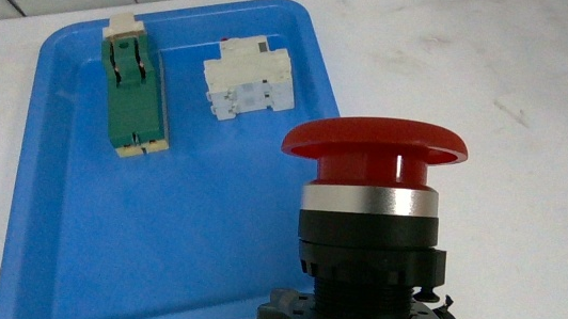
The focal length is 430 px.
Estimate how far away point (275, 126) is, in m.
0.387
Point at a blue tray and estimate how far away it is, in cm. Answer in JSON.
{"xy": [169, 242], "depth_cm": 33.2}
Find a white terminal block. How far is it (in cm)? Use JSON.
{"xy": [250, 80], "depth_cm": 36.4}
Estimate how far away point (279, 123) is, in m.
0.389
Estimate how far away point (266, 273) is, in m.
0.317
